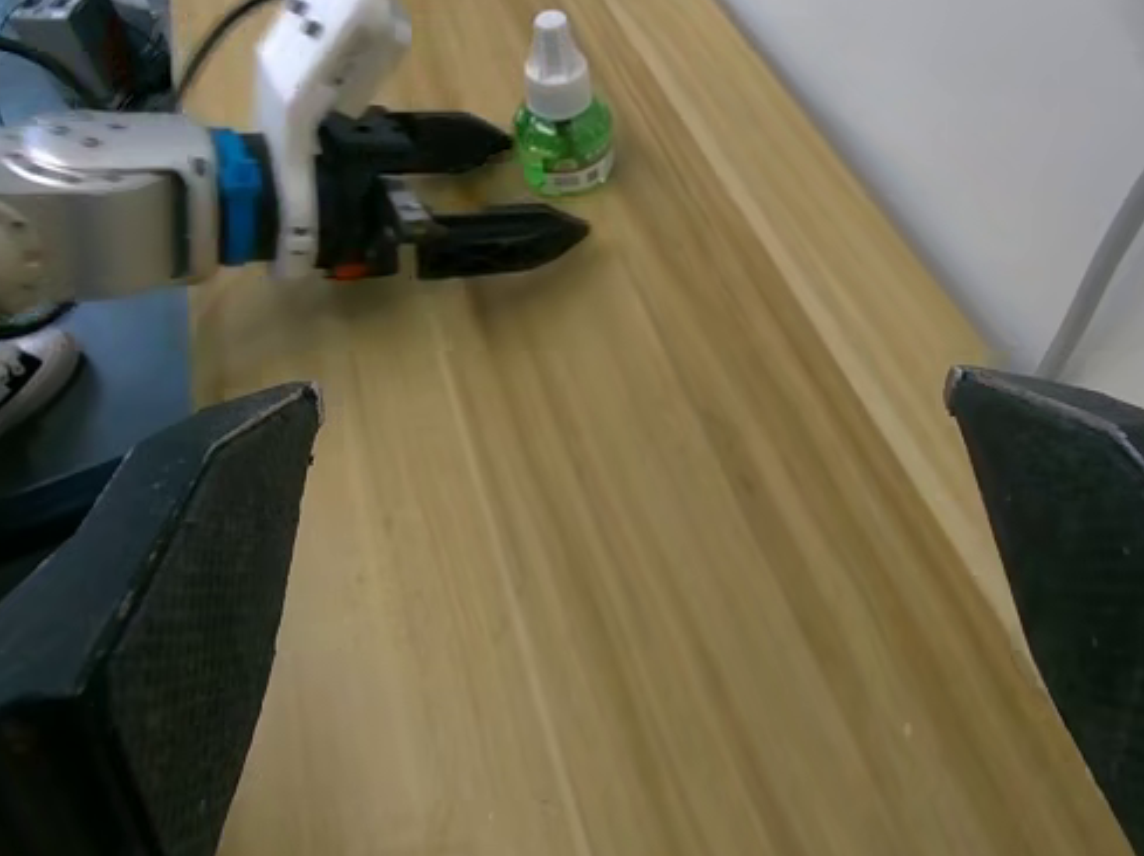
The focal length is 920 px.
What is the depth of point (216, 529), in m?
0.074
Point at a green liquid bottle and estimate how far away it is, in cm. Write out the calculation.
Pixel: (564, 125)
Edge pixels: (563, 15), (563, 192)
Size in pixels = 192 − 15 = 177 px
Actual size ≈ 7.6 cm
Distance from the camera = focal length × actual size / size in pixels = 920 × 7.6 / 177 = 39.5 cm
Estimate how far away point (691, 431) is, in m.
0.316
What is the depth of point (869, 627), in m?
0.268
